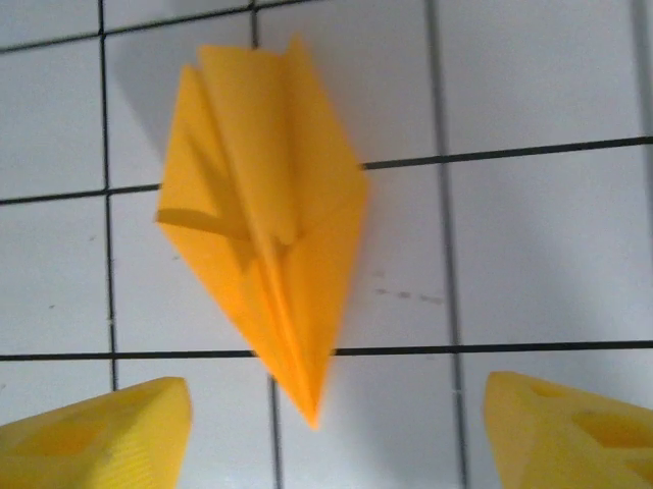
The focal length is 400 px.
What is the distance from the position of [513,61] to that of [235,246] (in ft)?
0.578

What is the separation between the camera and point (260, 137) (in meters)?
0.207

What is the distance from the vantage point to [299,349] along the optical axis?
0.688 feet

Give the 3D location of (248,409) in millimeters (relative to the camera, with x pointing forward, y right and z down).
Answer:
(227, -44, 91)

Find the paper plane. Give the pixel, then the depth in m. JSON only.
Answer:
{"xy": [265, 234], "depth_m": 0.201}

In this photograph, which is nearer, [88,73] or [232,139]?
[232,139]

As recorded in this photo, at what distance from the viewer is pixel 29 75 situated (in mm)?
258

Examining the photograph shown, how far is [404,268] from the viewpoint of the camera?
215 mm

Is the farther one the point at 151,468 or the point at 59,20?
the point at 59,20

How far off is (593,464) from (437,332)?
15.6 centimetres

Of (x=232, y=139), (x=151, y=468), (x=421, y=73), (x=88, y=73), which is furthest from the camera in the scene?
(x=88, y=73)

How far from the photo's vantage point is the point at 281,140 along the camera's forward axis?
216 millimetres

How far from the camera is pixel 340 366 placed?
0.219 meters

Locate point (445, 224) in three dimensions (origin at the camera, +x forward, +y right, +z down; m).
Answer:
(0.212, 0.063, -0.013)

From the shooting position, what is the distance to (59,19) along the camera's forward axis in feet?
0.837

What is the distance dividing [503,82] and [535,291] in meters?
0.110

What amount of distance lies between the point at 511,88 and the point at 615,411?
0.184 meters

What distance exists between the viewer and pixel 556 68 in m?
0.205
